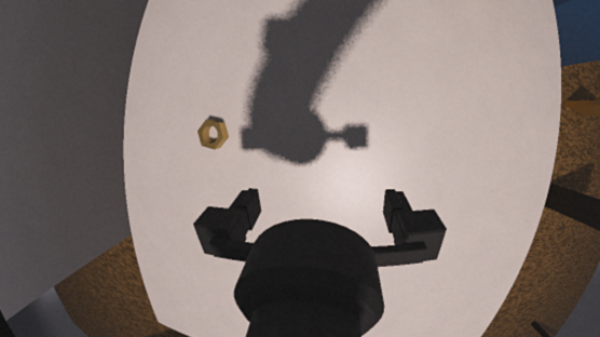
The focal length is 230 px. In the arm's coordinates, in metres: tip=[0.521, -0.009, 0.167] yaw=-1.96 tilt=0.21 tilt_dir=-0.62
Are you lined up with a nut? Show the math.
Nut: at (206, 137)
Where the gripper would land: (322, 168)
Error right in the picture ≈ -0.141 m
Error up in the picture ≈ 0.038 m
Picture right, in the arm's axes = (cos(yaw), sin(yaw)) = (cos(-1.96), sin(-1.96)) = (-0.379, -0.925)
Picture up, in the arm's axes = (-sin(yaw), cos(yaw)) = (0.925, -0.379)
Move = error right × picture right + error up × picture up = -0.141 × (-0.379, -0.925) + 0.038 × (0.925, -0.379) = (0.089, 0.116) m
Target = tip + move = (0.521, -0.009) + (0.089, 0.116) = (0.610, 0.107) m
Length of the move = √(0.089² + 0.116²) = 0.146 m
Lined up (within 0.02 m)? 0.146 ≥ 0.02, so no
